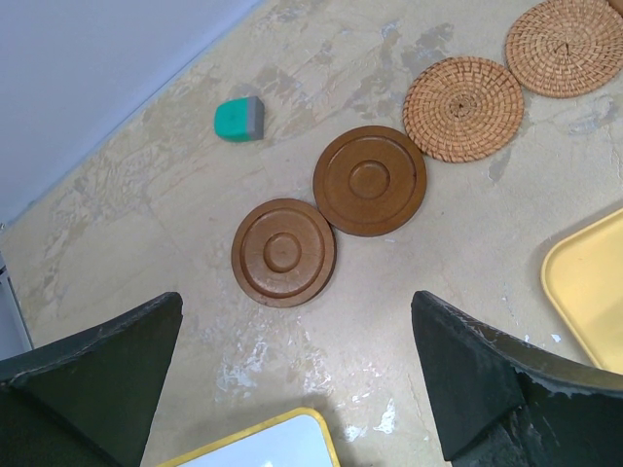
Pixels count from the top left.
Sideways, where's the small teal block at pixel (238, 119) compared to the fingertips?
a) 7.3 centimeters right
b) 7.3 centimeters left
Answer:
b
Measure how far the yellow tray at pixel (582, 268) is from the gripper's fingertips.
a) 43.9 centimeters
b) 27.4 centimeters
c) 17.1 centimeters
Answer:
b
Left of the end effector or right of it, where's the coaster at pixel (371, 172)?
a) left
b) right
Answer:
b
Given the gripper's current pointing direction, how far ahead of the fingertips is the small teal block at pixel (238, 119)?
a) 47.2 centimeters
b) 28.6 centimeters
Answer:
b
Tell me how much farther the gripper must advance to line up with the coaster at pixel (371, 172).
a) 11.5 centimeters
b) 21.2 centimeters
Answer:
b
